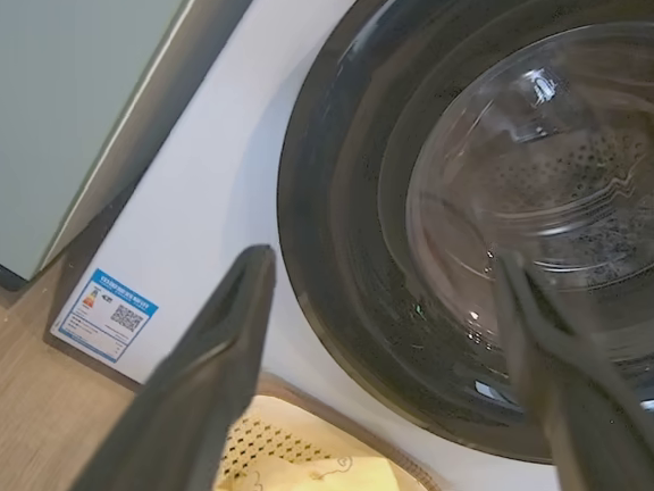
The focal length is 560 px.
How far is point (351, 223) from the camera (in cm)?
43.7
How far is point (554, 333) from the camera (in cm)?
8.1
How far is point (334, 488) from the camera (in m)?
0.50
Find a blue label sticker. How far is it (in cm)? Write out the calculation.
Location: (108, 314)
Edges: (76, 299), (135, 337)
Size in the image = sqrt((135 - 76)^2 + (337 - 299)^2) = 70 px
Real size ≈ 6.9 cm
Distance from the camera = focal length * real size / size in the image = 560 * 6.9 / 70 = 55.2 cm
